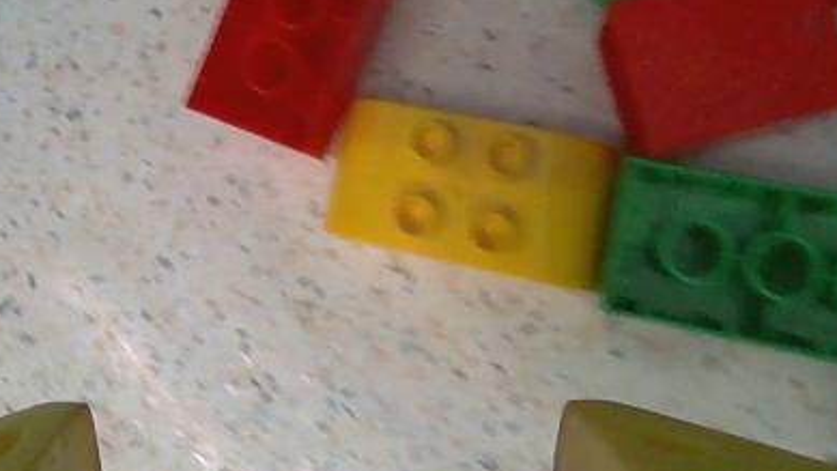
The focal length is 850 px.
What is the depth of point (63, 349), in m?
0.217
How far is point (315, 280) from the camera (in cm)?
20.3
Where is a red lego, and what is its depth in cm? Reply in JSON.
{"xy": [293, 39], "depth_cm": 19.1}
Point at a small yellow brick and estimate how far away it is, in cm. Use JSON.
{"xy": [450, 188], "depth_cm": 17.9}
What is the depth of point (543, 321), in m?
0.189
